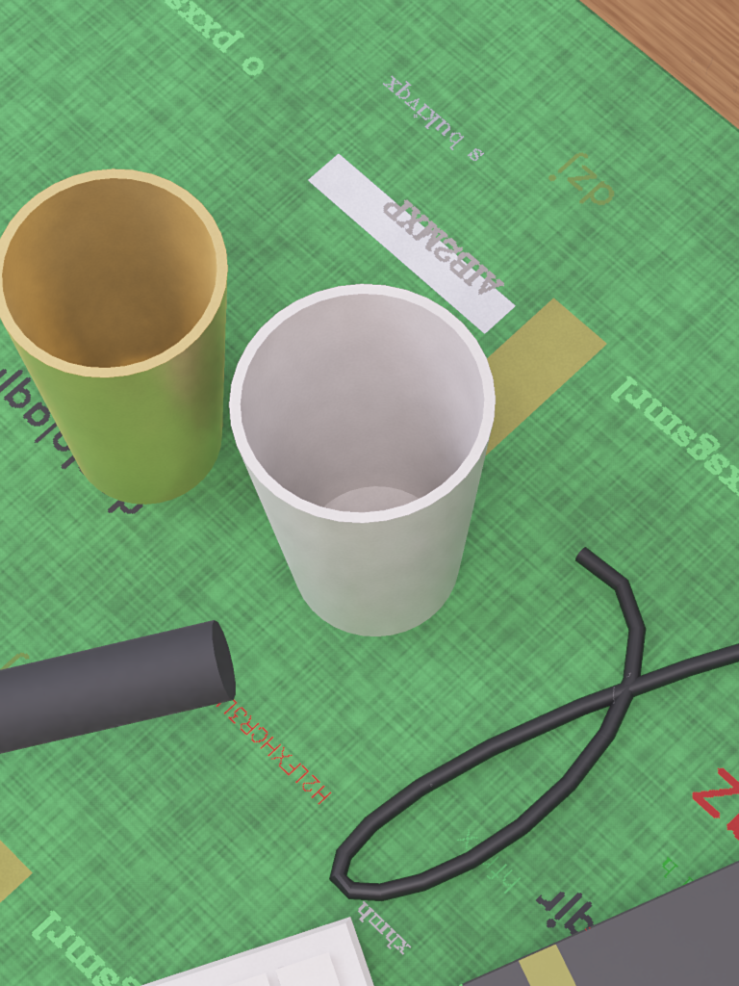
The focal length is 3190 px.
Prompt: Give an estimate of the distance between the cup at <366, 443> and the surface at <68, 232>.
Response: 11.1cm

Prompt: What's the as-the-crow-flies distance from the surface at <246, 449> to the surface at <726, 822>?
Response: 18.9cm

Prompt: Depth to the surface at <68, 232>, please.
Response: 93.8cm

